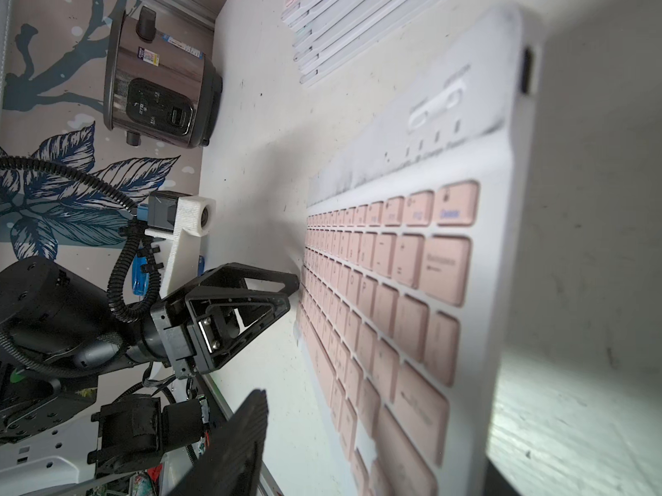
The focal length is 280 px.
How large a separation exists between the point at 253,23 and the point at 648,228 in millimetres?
557

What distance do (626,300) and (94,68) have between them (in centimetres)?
87.4

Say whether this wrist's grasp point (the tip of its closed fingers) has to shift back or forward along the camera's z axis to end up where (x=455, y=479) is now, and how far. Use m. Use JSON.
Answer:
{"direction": "back", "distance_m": 0.041}

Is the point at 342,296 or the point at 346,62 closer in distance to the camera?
the point at 342,296

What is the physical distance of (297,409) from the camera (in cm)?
29.2

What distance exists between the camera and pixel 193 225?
0.246 meters

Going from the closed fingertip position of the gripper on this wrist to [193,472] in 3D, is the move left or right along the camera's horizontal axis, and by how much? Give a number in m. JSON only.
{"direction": "left", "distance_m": 0.035}

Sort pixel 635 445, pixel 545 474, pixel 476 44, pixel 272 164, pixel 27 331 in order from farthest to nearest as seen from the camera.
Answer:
pixel 272 164 > pixel 27 331 > pixel 545 474 > pixel 635 445 > pixel 476 44

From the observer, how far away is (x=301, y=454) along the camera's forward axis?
28.2 centimetres

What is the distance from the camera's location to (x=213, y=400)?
48.1cm

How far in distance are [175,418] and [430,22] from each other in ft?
1.859

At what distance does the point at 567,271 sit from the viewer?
5.03 inches

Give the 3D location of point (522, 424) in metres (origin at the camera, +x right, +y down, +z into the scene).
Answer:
(0.098, 0.084, 0.140)

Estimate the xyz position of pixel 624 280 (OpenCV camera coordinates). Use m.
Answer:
(0.124, 0.013, 0.113)

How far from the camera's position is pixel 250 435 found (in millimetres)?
80

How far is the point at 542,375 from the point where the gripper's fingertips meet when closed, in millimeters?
108

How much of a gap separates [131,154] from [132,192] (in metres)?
0.080

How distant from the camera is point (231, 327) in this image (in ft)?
0.796

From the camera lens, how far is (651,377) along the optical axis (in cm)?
10.6

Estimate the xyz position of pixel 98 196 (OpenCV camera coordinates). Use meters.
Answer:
(-0.505, -0.104, 0.629)

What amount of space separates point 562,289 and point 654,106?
0.260 ft

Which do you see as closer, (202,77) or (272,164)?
(272,164)

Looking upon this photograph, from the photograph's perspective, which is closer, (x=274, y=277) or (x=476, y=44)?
(x=476, y=44)

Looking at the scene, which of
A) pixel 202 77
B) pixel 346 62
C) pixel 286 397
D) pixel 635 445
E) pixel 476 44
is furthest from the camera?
pixel 202 77

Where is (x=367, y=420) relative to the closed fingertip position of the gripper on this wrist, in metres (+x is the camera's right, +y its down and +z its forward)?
(0.008, 0.006, 0.001)

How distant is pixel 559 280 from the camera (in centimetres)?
13.0

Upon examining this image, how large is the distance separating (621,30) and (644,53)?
0.015 meters
